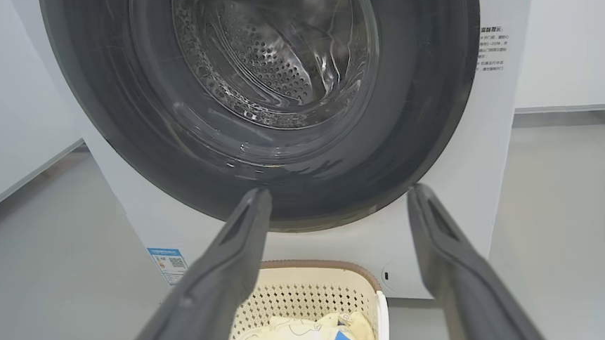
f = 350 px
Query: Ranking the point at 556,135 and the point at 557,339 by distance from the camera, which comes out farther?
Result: the point at 556,135
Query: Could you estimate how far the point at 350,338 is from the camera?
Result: 47.8 cm
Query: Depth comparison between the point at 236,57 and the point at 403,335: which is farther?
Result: the point at 403,335
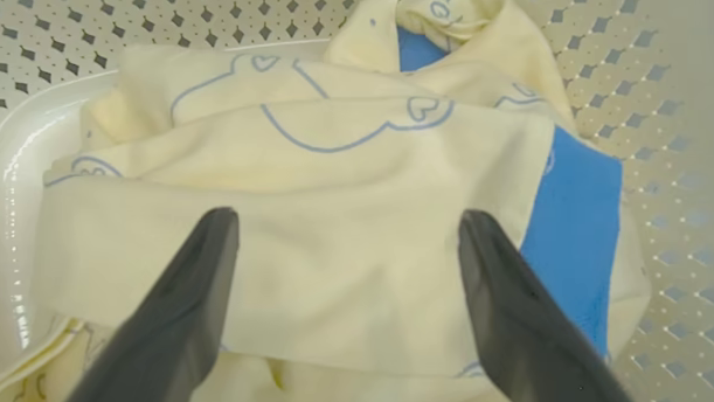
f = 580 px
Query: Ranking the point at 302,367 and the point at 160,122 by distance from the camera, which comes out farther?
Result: the point at 160,122
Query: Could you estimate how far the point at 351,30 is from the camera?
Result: 20.4 cm
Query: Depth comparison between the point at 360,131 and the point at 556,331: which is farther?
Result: the point at 360,131
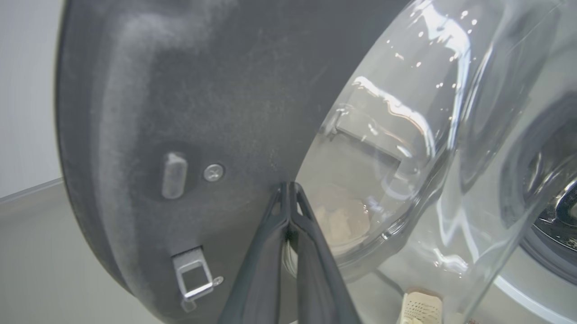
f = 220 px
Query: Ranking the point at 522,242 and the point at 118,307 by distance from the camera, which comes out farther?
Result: the point at 118,307
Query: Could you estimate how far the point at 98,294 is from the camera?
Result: 44.6 cm
